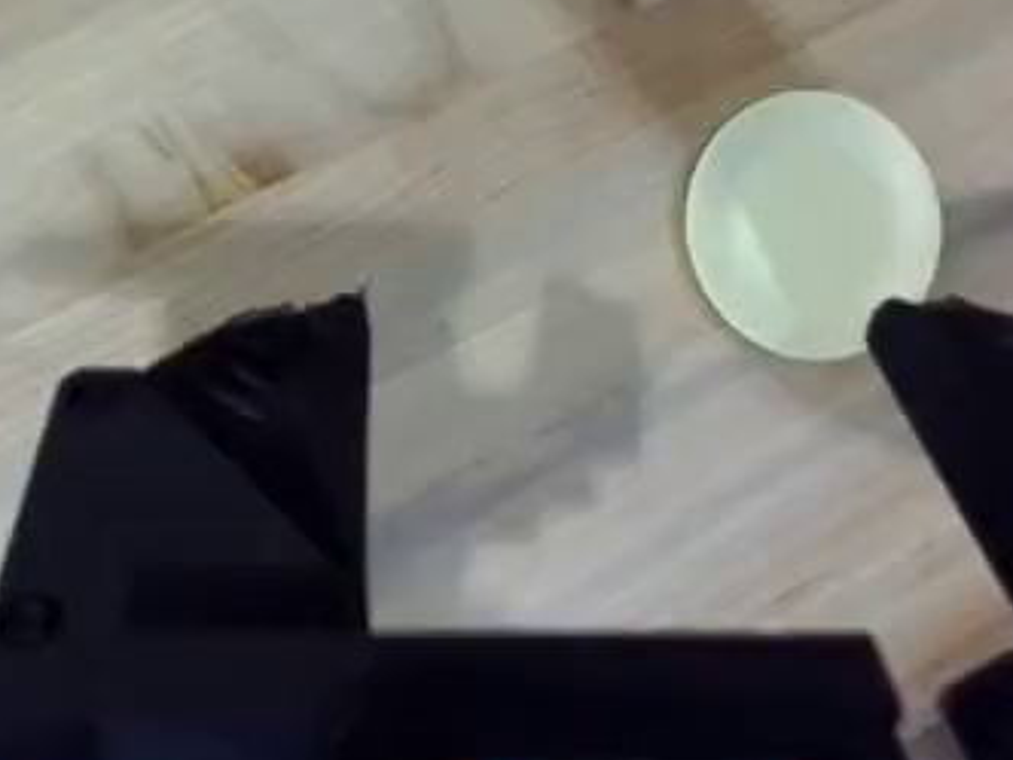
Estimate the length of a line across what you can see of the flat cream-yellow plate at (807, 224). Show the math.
Real span ≈ 11.7 cm
Opposite edges: (714, 312), (905, 131)
Span in the image = √((905 − 714)² + (312 − 131)²) = 263 px
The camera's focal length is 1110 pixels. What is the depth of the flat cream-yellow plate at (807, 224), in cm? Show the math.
Depth = focal length × real span / span in the image = 1110 × 11.7 / 263 = 49.4 cm
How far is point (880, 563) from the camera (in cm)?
47.4
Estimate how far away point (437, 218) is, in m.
0.460
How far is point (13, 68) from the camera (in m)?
0.443
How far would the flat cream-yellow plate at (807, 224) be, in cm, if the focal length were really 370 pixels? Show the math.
Depth = focal length × real span / span in the image = 370 × 11.7 / 263 = 16.5 cm
